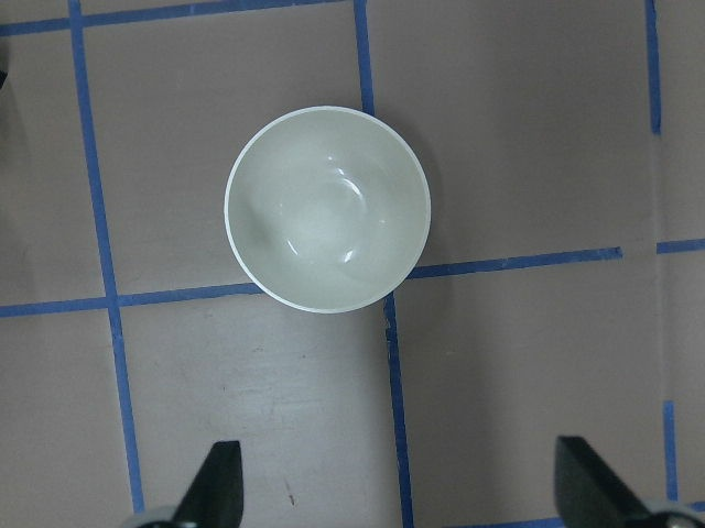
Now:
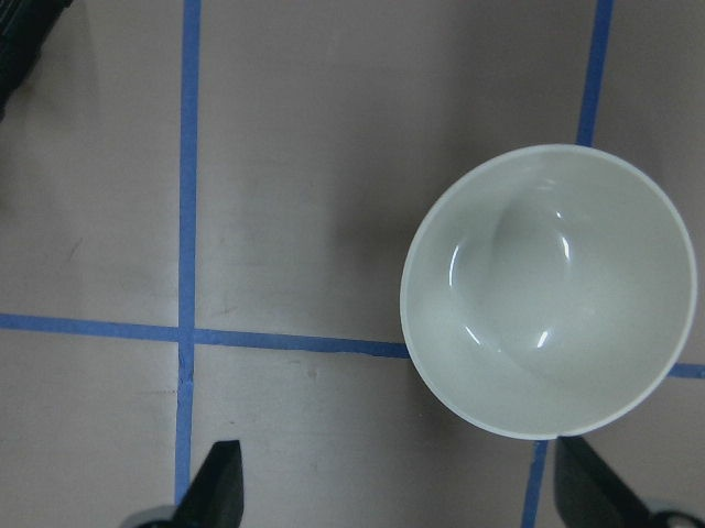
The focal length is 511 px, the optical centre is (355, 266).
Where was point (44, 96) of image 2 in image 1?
out of view
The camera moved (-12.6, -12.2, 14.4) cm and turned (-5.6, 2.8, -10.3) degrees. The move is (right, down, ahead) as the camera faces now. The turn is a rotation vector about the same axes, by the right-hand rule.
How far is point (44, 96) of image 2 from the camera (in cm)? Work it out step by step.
Same point in image 1: out of view, so can't triangulate
Estimated depth ≈ 26.2 cm
